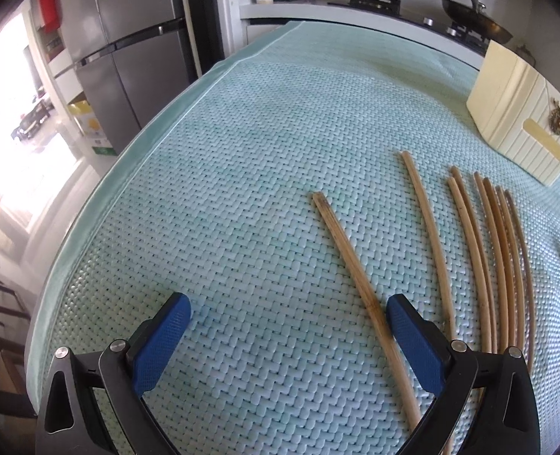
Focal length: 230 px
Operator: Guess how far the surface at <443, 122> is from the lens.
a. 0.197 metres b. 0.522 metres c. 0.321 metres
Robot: a.
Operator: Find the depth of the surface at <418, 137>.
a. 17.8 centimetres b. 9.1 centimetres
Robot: a.
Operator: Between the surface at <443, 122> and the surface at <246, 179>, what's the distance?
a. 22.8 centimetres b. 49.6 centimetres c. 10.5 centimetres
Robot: a.
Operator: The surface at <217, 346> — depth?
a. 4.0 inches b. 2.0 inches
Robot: a.
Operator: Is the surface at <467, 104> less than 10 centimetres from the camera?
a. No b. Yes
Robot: a.
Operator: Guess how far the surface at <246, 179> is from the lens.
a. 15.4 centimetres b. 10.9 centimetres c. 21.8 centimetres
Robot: a.
